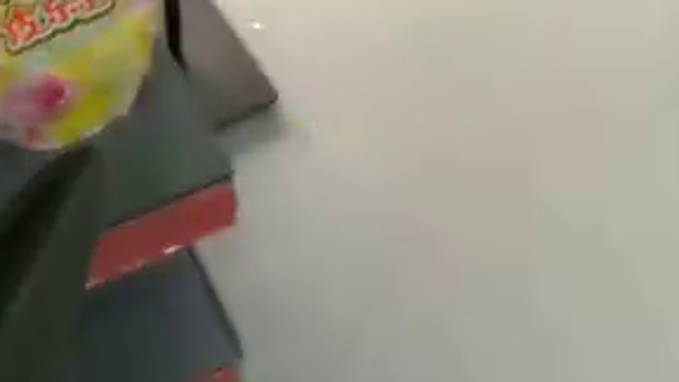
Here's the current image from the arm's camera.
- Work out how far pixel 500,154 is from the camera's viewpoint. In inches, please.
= 51.5
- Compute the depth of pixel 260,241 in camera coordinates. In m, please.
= 1.136
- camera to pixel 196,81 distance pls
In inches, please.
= 47.7
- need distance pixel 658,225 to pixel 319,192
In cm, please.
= 58.9
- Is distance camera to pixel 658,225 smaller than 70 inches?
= Yes
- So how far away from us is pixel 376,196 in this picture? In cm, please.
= 121.3
